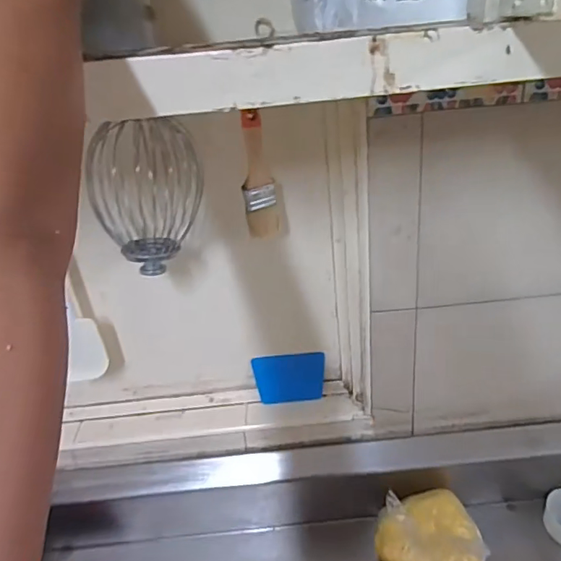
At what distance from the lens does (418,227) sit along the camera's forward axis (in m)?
0.67

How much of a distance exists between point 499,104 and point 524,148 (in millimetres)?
82

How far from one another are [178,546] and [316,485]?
0.28 metres

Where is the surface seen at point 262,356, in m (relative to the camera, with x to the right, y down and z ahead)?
(-0.029, 0.132, 0.874)

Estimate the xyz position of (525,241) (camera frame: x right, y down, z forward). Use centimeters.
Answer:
(36.8, -6.0, 70.2)

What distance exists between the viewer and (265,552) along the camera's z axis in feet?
2.99

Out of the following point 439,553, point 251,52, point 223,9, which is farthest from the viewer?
point 439,553

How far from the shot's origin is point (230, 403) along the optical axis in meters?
0.90

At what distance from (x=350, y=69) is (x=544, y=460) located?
837mm

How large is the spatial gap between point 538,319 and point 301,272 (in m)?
0.39

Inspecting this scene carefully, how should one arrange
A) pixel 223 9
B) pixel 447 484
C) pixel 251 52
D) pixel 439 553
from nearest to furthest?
pixel 251 52 → pixel 223 9 → pixel 439 553 → pixel 447 484

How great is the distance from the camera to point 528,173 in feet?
2.13

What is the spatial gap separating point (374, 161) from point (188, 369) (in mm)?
507

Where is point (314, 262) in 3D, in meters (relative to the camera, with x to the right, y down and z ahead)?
(0.057, -0.033, 0.794)

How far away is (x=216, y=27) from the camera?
595mm

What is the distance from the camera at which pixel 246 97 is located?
1.195 ft

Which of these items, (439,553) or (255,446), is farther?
(255,446)

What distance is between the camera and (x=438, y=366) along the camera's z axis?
0.80 meters

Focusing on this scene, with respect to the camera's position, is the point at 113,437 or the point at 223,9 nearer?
the point at 223,9

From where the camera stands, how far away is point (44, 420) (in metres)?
0.19

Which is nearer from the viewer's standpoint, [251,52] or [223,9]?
[251,52]

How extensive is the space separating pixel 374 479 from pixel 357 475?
3.0 cm

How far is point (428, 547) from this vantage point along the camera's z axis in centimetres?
76.4
